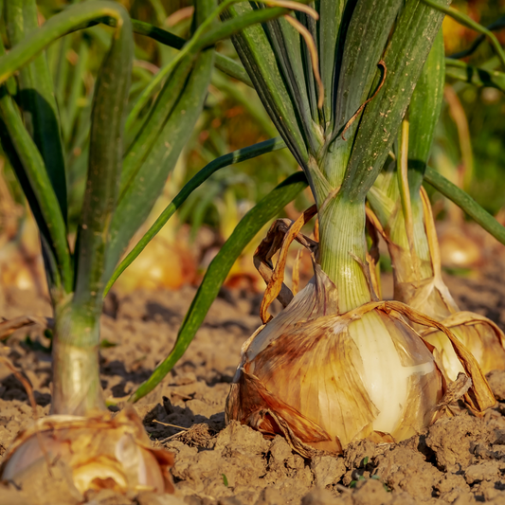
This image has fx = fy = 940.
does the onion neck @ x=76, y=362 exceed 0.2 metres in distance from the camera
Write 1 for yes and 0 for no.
1
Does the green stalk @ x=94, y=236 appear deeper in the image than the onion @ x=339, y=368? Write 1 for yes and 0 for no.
0
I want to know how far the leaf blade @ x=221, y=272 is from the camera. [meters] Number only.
0.457
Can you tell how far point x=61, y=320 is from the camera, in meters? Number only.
0.348
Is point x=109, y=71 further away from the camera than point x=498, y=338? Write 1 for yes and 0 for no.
0
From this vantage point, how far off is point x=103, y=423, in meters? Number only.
0.340
